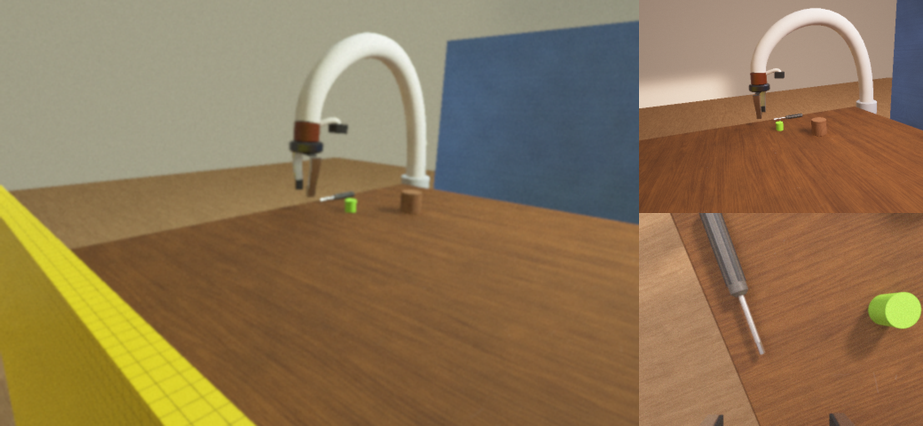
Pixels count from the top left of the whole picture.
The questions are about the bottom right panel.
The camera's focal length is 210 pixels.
Judging by eye, the screwdriver seen at (x=729, y=265) is 0.153 m from the camera.
Judging by eye, the cap seen at (x=895, y=309) is 0.146 m from the camera.
Judging by eye, the spot at (x=719, y=336) is 0.813 m from the camera.
Judging by eye, the spot at (x=902, y=367) is 0.177 m from the camera.
Judging by eye, the spot at (x=801, y=233) is 0.168 m from the camera.
Judging by eye, the spot at (x=859, y=224) is 0.168 m from the camera.
Relative to the camera, the spot at (x=727, y=303) sits at a depth of 0.170 m.
